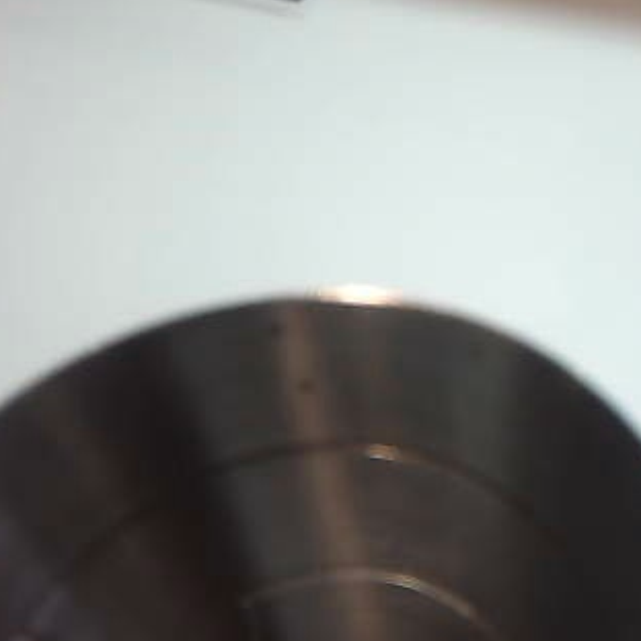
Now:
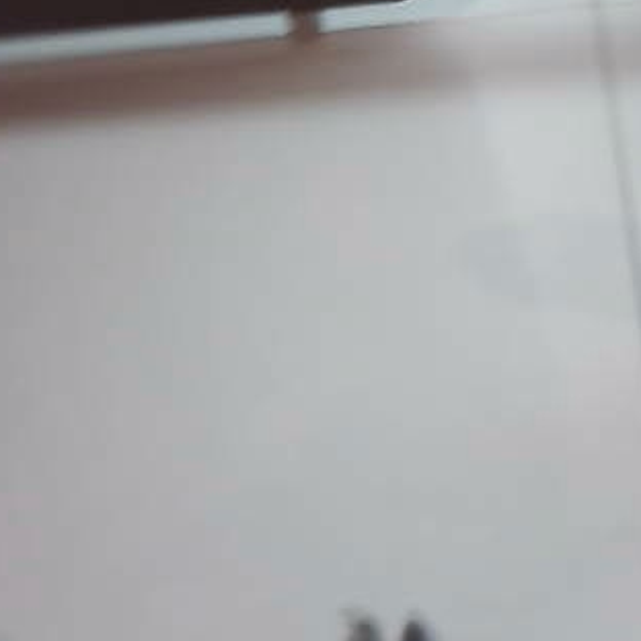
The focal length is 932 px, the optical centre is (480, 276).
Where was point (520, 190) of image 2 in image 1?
out of view
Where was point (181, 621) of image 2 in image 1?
out of view
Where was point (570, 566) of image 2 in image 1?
out of view
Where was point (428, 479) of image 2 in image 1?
out of view
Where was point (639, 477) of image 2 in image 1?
out of view
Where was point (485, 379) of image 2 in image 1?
out of view
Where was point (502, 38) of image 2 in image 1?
out of view
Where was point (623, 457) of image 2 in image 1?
out of view
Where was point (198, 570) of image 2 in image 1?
out of view
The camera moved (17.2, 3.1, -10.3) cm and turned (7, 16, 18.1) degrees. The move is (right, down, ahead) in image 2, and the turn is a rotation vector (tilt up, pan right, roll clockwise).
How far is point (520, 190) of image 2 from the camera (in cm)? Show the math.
In image 1: out of view, so can't triangulate
Depth ~ 46.1 cm
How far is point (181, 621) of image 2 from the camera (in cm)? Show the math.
In image 1: out of view, so can't triangulate
Depth ~ 28.7 cm
